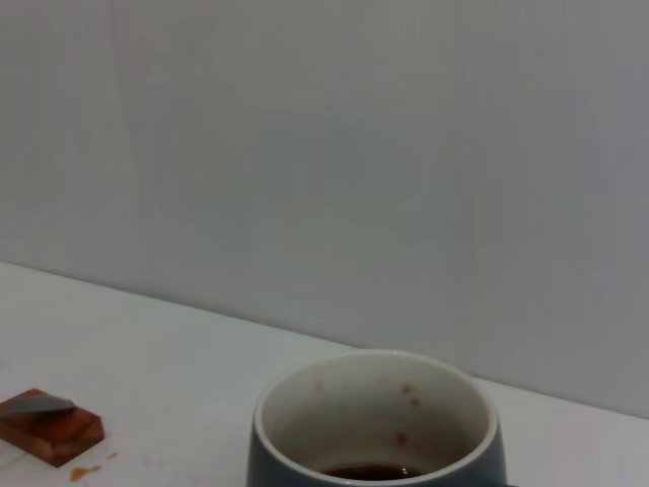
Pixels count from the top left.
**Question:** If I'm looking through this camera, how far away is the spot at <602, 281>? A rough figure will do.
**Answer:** approx. 35 cm

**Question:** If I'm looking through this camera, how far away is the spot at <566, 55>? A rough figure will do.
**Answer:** approx. 32 cm

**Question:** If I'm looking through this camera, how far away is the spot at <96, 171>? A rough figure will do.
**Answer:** approx. 52 cm

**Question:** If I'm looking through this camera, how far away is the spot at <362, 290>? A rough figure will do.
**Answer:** approx. 43 cm

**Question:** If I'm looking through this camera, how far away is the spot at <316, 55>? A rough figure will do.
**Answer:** approx. 38 cm

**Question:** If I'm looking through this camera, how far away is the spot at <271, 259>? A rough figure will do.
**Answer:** approx. 46 cm

